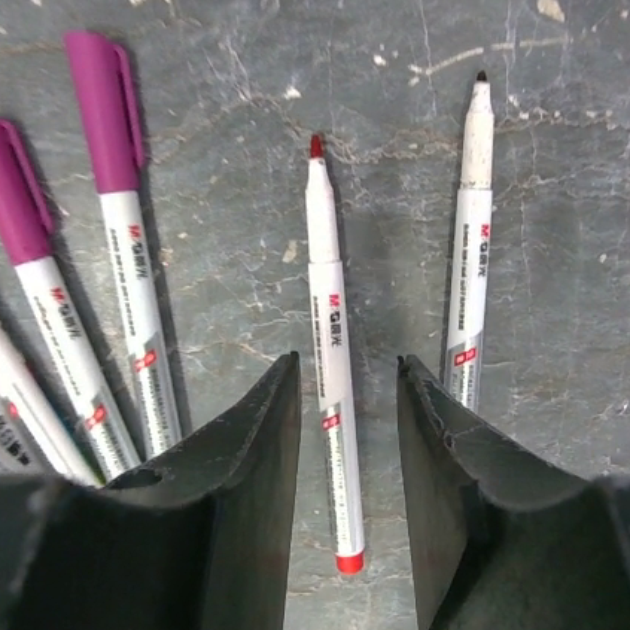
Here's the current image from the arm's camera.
Give me the width of the uncapped red-tipped white pen, please. 1.0 centimeters.
Tell me the actual length of the uncapped red-tipped white pen. 13.5 centimeters.
Tell me how far into the scene the uncapped red-tipped white pen sits, measured from the camera. 16.9 centimeters.
